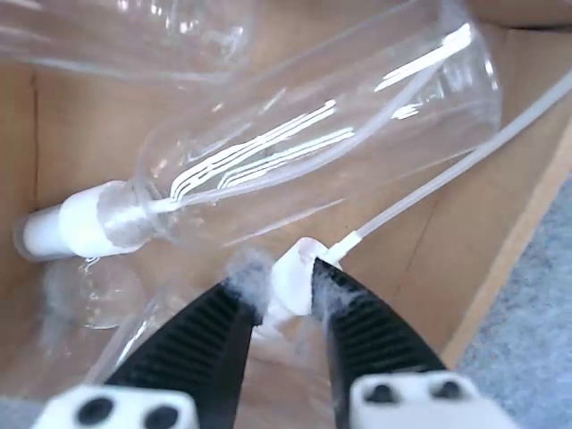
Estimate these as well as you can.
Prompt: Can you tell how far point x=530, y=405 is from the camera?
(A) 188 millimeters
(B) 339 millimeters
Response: A

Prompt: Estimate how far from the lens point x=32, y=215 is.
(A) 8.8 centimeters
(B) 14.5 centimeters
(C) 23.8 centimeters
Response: B

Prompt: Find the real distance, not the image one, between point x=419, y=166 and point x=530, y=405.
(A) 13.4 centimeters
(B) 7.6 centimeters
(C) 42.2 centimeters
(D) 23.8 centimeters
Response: A

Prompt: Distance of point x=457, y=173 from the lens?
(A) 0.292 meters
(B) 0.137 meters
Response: B

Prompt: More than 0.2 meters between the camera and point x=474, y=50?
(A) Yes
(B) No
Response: B

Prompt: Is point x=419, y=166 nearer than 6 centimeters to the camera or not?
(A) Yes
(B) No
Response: B

